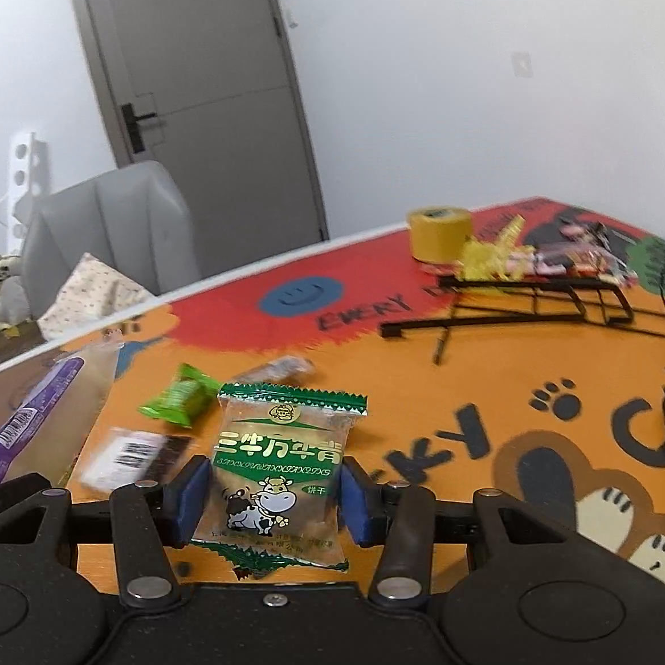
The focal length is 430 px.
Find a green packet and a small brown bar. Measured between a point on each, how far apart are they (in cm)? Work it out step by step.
Green packet: at (181, 395), depth ≈ 31.2 cm
Small brown bar: at (281, 368), depth ≈ 32.5 cm
Difference across the image ≈ 7.7 cm
Depth difference = 32.5 - 31.2 = 1.3 cm
Total distance = √(difference across the image² + depth difference²) = √(7.7² + 1.3²) = 7.8 cm
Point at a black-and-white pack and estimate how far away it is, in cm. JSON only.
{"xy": [138, 458], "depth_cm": 25.8}
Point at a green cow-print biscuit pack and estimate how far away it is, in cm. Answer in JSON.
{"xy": [281, 472], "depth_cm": 13.1}
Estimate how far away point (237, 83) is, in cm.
158.8
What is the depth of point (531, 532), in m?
0.073
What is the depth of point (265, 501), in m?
0.126
